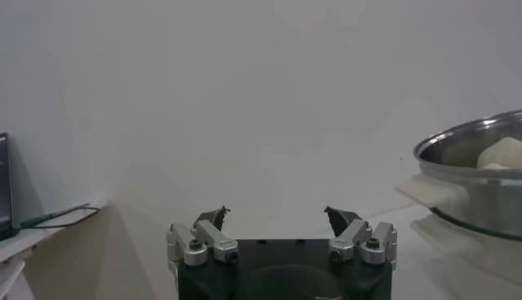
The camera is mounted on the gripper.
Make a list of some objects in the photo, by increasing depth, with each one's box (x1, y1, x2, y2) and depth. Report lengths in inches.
silver metal pot: [397, 110, 522, 240], 10.5 in
white object: [412, 215, 522, 300], 12.1 in
white object: [396, 174, 469, 208], 12.3 in
white object: [477, 137, 522, 169], 14.9 in
black laptop: [0, 133, 16, 240], 24.7 in

